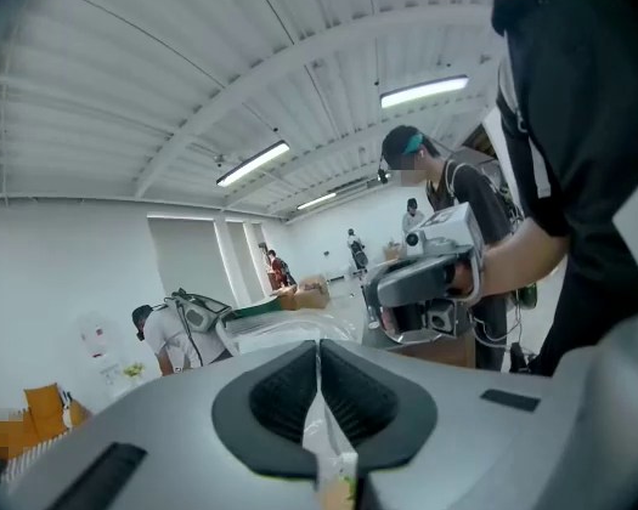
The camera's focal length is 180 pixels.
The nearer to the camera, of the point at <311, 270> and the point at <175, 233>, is the point at <175, 233>.
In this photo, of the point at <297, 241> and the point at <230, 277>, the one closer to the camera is the point at <230, 277>.
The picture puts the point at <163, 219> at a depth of 2.50 meters.
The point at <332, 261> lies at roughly 4.93 meters from the camera.
